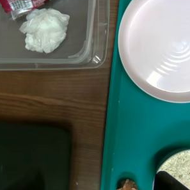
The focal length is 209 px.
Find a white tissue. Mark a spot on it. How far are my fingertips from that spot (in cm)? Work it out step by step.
Where the fingertips would meet: pixel (97, 179), depth ≈ 9.5 cm
White tissue: pixel (46, 28), depth ≈ 30.3 cm
Ahead = object depth − fingertip depth = 30.3 − 9.5 = 20.8 cm
Right of the fingertips ≈ -7.7 cm
Down from the fingertips ≈ -14.7 cm
Straight-line distance = √(ahead² + right² + down²) = √(20.8² + (-7.7)² + (-14.7)²) = 26.6 cm
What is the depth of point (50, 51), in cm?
31.8
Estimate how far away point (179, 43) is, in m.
0.319
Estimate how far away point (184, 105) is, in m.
0.329
